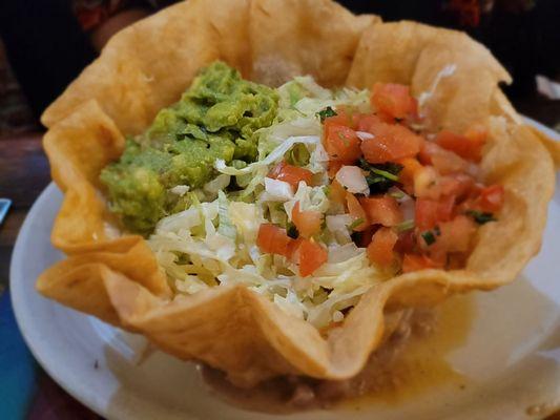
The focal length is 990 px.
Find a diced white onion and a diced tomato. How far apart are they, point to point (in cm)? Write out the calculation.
Diced white onion: at (353, 180), depth ≈ 32.2 cm
Diced tomato: at (390, 143), depth ≈ 32.0 cm
Offset in the image plane ≈ 1.7 cm
Depth offset = 32.2 − 32.0 = 0.2 cm
Distance = √(offset in the image plane² + depth offset²) = √(1.7² + 0.2²) = 1.7 cm
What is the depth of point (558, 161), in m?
0.306
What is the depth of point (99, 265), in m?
0.279
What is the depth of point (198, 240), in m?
0.329
